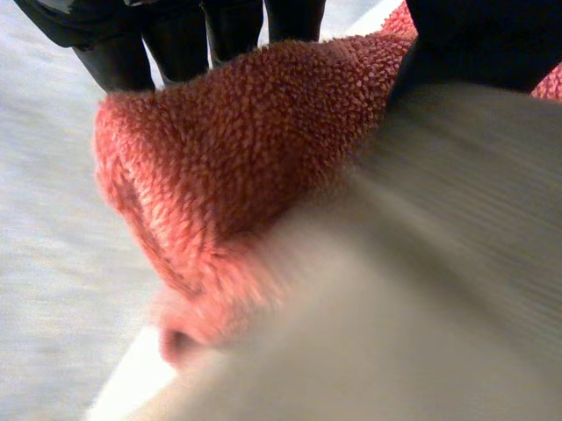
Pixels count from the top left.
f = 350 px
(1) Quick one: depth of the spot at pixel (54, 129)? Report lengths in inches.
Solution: 18.9 inches
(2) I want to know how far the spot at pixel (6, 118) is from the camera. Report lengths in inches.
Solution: 17.9 inches
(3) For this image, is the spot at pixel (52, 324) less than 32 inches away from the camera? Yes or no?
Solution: yes
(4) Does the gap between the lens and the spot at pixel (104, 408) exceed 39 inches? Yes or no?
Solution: no
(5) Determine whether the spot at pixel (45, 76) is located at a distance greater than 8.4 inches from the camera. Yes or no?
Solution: yes
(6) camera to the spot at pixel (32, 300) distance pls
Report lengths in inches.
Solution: 17.9 inches
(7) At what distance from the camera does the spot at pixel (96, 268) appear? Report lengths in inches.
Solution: 19.5 inches
